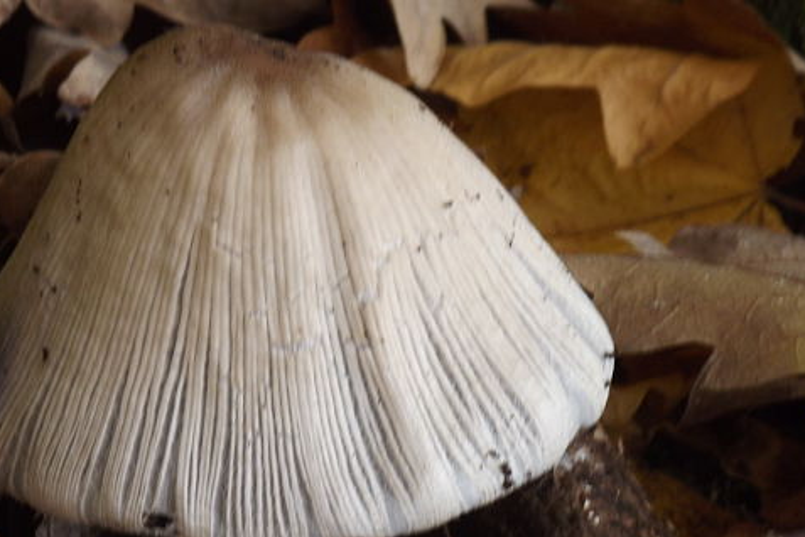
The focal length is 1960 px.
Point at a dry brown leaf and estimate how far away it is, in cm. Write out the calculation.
Position in the image: (618, 86)
Opposite edges: (439, 70), (740, 93)
Apparent size = √((740 - 439)² + (93 - 70)²) = 302 px
Actual size ≈ 3.9 cm
Distance = focal length × actual size / apparent size = 1960 × 3.9 / 302 = 25.3 cm
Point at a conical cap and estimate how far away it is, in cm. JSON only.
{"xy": [279, 313], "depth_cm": 17.2}
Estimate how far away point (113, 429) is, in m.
0.173
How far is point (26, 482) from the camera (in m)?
0.175
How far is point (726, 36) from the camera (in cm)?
25.8
